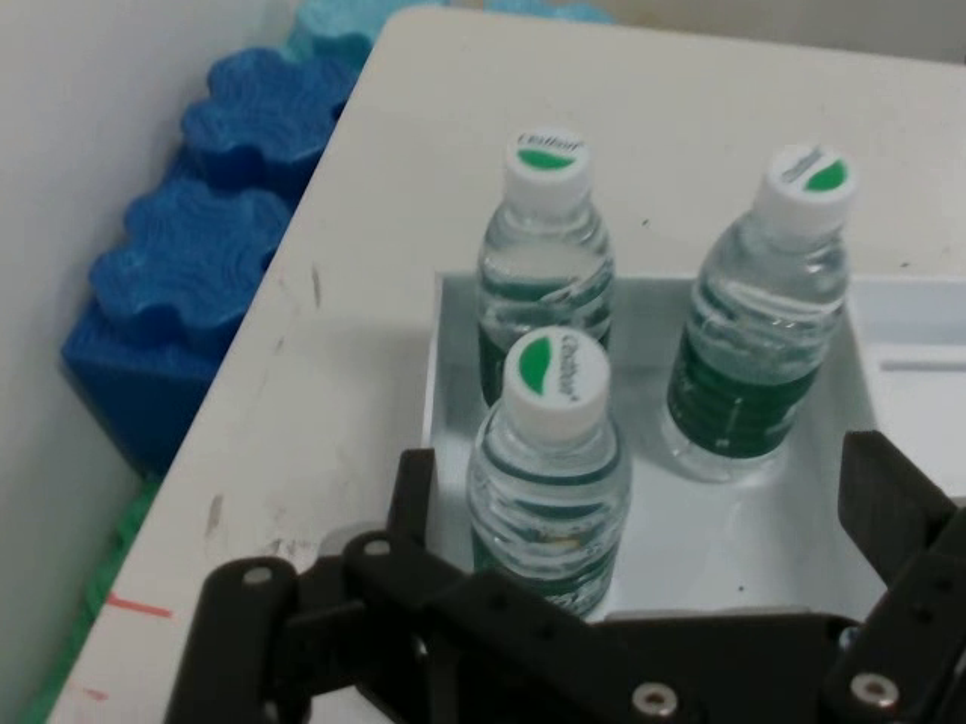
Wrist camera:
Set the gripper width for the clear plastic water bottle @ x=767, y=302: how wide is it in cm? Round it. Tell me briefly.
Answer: Approximately 6 cm.
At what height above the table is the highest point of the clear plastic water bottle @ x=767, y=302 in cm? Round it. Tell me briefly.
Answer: Its top is 19 cm up.
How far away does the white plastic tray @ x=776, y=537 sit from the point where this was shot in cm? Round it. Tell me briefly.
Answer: About 44 cm from the camera.
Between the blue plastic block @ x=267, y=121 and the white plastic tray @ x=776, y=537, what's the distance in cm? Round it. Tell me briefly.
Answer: Looks like 47 cm.
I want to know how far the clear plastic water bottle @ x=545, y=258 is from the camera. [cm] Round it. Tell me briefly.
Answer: About 35 cm from the camera.
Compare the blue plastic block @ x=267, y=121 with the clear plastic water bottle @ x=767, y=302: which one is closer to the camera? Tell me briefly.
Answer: The clear plastic water bottle is closer to the camera.
